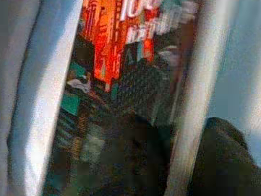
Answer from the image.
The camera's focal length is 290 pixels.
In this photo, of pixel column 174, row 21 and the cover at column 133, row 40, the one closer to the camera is pixel column 174, row 21.
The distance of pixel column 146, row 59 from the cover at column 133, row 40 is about 1.4 cm.
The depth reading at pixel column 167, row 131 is 8.5 cm.
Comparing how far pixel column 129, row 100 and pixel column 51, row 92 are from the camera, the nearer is pixel column 129, row 100.
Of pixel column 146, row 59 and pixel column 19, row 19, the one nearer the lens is pixel column 146, row 59.
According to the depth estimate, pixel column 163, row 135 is 8.3 cm from the camera.
